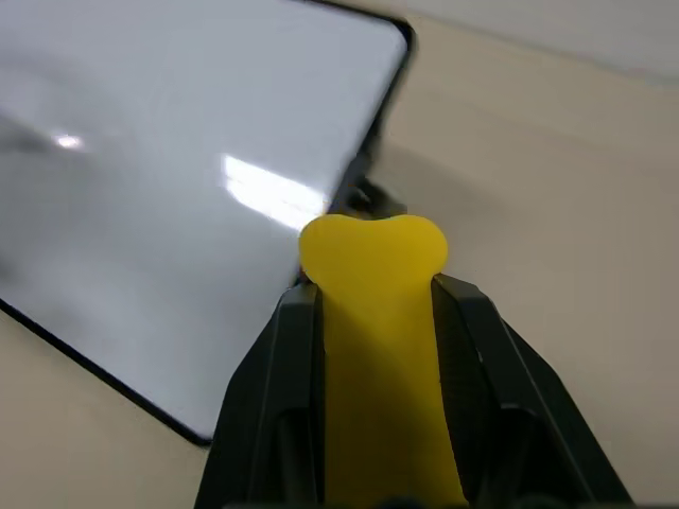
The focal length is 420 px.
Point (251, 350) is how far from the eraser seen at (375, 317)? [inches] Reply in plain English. Point (251, 350) lies at a distance from the eraser seen at (375, 317) of about 1.3 inches.
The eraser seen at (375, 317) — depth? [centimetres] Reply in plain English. From where the picture was taken, the eraser seen at (375, 317) is about 9.4 centimetres away.
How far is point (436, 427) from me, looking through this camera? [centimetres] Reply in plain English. The distance between the lens and point (436, 427) is 8.7 centimetres.
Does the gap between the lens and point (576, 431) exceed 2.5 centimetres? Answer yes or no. yes
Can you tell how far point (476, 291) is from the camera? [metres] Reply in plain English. From where the picture was taken, point (476, 291) is about 0.087 metres away.
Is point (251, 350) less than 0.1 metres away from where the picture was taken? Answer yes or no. yes
